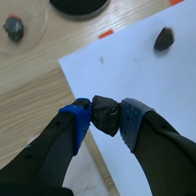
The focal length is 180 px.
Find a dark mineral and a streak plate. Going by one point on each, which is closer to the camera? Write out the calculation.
Dark mineral: at (104, 113), depth ≈ 14.2 cm
Streak plate: at (84, 179), depth ≈ 20.3 cm
Compare the depths: 14.2 < 20.3
Closer to the camera: dark mineral
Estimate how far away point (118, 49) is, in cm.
22.1
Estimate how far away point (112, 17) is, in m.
0.224
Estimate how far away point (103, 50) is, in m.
0.222
